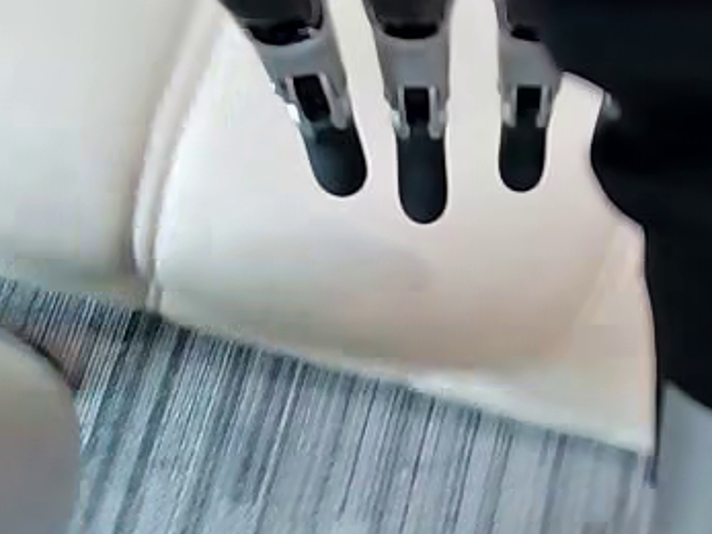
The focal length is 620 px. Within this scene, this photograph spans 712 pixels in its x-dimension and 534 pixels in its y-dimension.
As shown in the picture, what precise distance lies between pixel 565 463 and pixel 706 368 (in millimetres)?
684

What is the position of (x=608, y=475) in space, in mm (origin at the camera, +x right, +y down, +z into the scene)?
(300, 250, 688)

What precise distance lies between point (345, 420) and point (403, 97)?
1.660ft

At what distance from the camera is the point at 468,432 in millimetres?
653

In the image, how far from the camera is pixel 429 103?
157 millimetres

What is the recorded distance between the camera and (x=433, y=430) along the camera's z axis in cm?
64.3

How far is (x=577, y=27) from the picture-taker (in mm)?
56

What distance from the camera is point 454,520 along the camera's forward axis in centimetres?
63.4

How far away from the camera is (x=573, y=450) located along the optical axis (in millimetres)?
681

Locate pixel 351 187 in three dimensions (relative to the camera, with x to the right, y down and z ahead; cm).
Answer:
(0.0, -2.2, 18.3)

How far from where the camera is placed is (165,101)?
0.295 m

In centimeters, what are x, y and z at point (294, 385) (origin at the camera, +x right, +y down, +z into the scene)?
(-5.6, 11.4, 61.8)

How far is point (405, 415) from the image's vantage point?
638 mm

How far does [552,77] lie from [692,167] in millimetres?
92

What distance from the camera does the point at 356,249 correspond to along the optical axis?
318 mm

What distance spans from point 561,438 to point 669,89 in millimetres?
696
